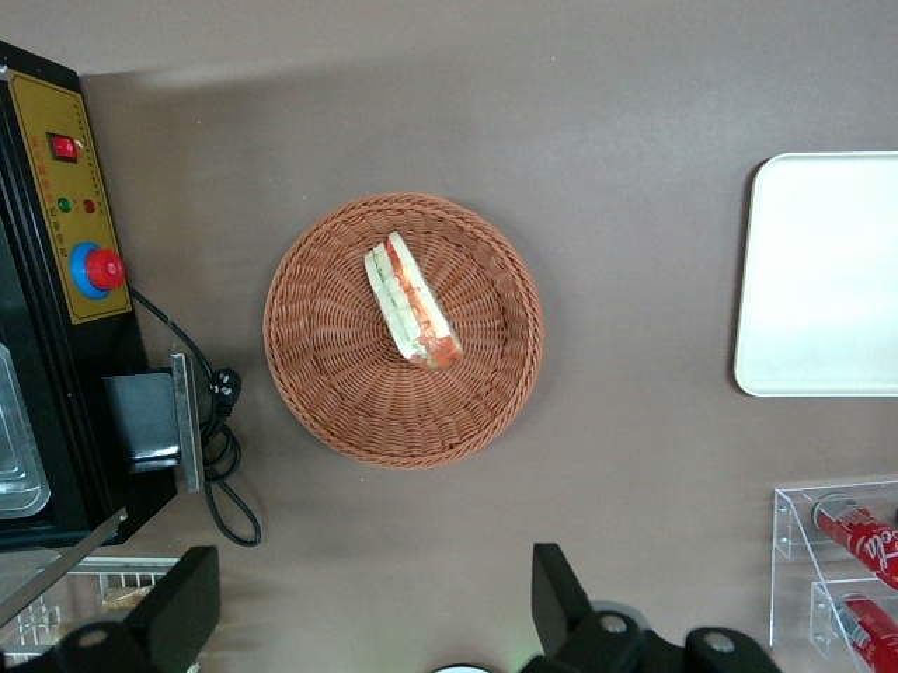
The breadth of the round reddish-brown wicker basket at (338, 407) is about 29.4cm.
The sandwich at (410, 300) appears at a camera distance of 52.8cm.
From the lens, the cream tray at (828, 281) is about 59.3cm away.
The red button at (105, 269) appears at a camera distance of 54.8cm.
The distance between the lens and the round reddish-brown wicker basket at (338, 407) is 61.4cm.
